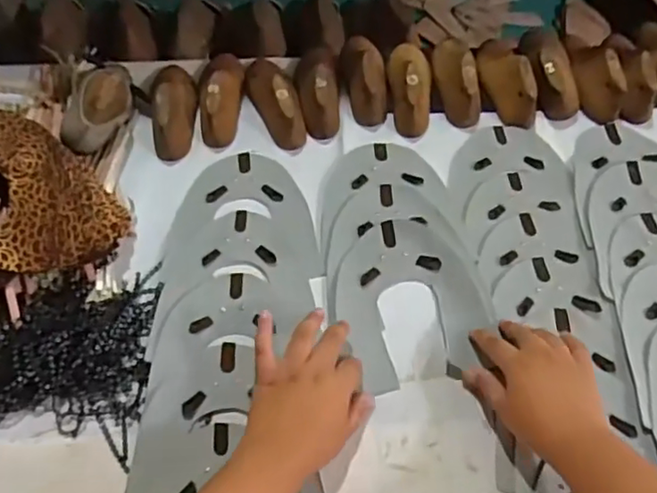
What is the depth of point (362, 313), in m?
0.556
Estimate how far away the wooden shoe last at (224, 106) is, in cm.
68.8
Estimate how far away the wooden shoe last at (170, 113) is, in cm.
67.7
